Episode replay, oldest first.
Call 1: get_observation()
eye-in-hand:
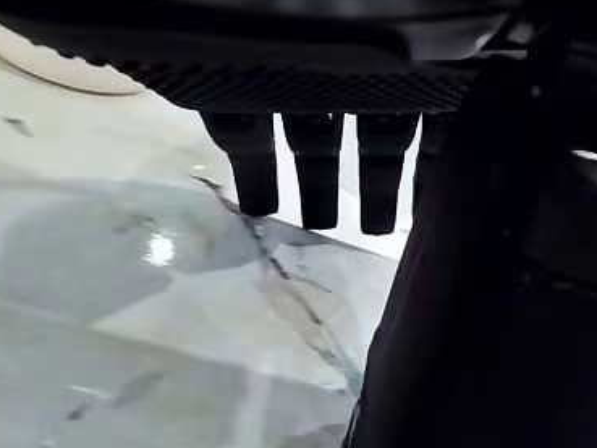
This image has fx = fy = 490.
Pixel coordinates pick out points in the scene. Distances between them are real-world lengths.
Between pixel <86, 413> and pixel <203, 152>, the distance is 11.0 centimeters.
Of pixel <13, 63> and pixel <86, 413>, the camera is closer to pixel <86, 413>.
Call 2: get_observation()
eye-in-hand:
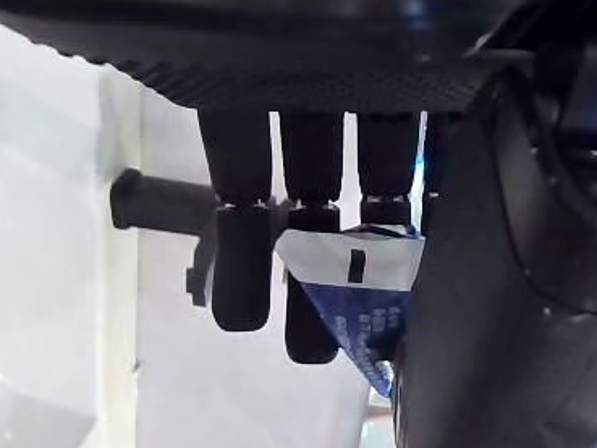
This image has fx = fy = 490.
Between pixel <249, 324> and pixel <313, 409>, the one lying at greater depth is pixel <313, 409>.
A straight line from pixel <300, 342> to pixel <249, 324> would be 1.6 centimeters long.
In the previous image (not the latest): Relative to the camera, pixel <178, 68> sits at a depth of 7.3 centimeters.
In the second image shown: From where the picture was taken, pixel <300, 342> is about 15.2 centimeters away.
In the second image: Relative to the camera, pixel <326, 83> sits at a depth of 9.0 centimeters.
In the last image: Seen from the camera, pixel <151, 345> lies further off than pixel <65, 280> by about 13.5 centimeters.
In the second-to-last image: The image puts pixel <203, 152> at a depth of 22.4 centimeters.
